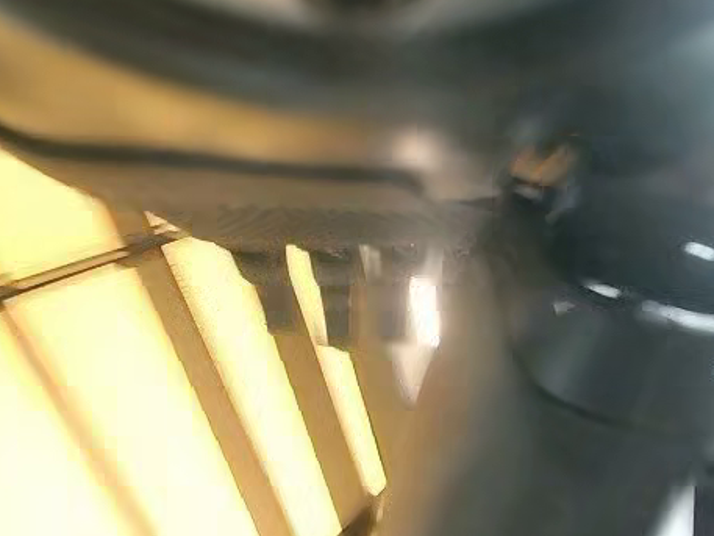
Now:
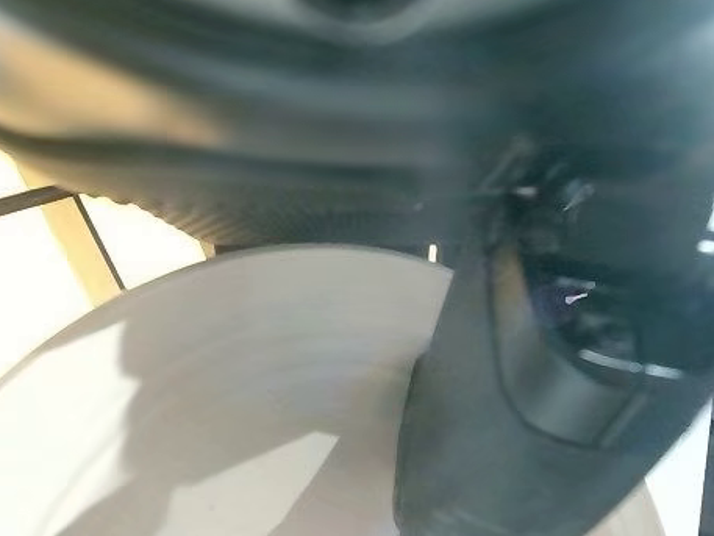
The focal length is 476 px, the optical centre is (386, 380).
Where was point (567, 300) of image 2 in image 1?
moved
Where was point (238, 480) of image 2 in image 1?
out of view
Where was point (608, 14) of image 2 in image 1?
on the gripper
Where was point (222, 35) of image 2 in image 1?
on the gripper
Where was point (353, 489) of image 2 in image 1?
out of view
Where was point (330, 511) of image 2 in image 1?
out of view
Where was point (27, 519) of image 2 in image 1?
out of view
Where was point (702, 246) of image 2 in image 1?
on the gripper
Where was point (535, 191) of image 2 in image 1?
on the gripper
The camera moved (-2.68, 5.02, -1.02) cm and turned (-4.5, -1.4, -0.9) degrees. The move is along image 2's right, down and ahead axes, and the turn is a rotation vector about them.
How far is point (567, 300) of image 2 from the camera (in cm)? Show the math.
In image 1: it moved, so can't triangulate
Estimated depth ≈ 4.9 cm
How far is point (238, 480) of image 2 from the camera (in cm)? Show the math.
In image 1: out of view, so can't triangulate
Estimated depth ≈ 10.3 cm
